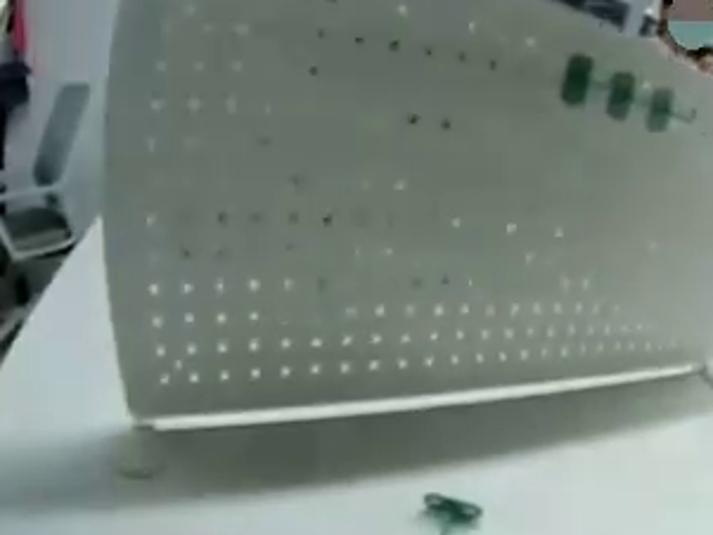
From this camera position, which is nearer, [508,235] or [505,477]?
[505,477]

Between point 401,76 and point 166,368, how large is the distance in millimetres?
276

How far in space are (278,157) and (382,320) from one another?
16.0cm

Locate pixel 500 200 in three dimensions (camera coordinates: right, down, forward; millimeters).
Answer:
(114, -56, 395)

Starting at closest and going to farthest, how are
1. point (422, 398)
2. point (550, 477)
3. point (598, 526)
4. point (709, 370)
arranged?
point (598, 526), point (550, 477), point (422, 398), point (709, 370)

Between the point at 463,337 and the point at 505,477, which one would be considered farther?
the point at 463,337

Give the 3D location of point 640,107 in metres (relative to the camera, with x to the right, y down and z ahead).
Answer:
(0.241, -0.155, 0.386)

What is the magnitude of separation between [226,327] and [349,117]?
178 mm

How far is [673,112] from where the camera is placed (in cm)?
39.5

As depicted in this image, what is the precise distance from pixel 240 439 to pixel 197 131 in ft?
0.791

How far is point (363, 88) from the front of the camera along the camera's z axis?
33.6 cm

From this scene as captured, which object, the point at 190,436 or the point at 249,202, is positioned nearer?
the point at 249,202

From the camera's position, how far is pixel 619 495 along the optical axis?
1.147ft

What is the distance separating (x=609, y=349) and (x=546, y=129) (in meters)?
0.271

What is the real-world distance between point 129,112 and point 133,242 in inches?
3.51

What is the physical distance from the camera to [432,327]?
1.405 feet

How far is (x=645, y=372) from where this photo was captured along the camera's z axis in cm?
53.5

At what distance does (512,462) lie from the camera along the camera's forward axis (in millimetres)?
389

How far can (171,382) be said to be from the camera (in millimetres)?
386

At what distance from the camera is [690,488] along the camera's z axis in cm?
35.1

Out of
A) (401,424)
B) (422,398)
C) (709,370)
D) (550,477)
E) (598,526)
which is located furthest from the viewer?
(709,370)

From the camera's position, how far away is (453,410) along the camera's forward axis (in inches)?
17.97

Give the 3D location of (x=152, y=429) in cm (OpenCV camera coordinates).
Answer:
(-18.5, 12.7, 39.8)
